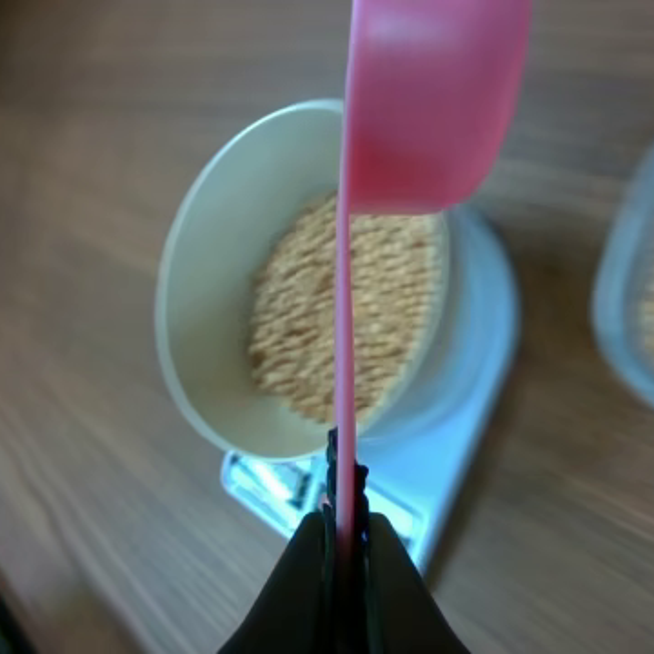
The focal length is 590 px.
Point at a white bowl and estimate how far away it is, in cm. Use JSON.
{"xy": [271, 171], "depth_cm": 32.6}
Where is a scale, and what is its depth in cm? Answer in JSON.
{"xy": [416, 451], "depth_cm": 30.4}
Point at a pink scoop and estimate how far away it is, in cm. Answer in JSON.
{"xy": [456, 66], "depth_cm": 9.9}
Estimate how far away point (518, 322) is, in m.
0.31
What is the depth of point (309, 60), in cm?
42.5
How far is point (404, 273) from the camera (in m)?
0.29
